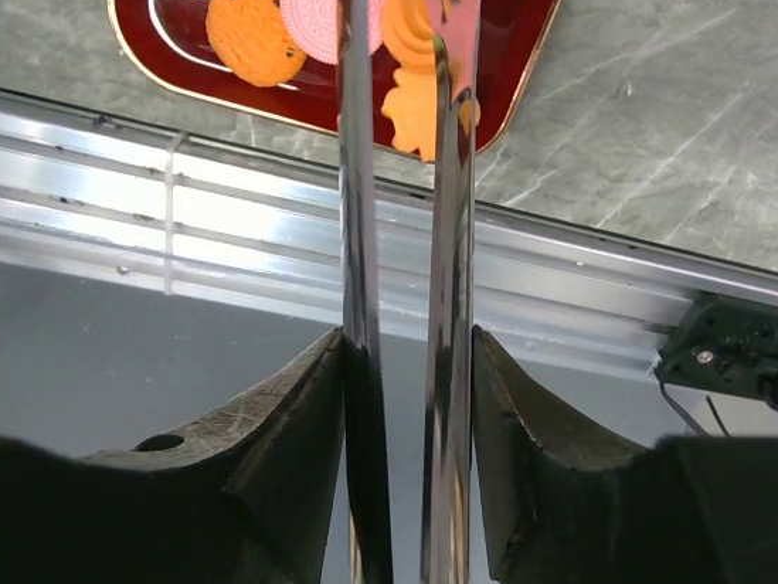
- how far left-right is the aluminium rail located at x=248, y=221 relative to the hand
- Left by 9.0 centimeters.
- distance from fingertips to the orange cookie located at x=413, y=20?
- Around 13.5 centimeters.
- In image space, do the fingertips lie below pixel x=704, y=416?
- No.
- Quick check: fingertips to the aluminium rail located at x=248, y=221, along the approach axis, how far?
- Around 12.7 centimeters.
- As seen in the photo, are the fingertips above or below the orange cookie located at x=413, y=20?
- Below.
